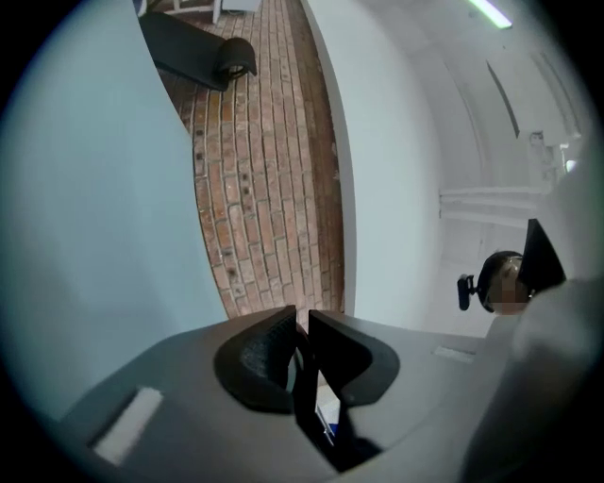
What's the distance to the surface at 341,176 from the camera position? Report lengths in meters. about 0.683 m
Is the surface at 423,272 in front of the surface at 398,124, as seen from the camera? no
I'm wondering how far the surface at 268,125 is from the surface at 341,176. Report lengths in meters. about 0.429 m
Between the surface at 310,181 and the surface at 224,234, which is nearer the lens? the surface at 224,234
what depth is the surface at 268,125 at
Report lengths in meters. about 0.541 m
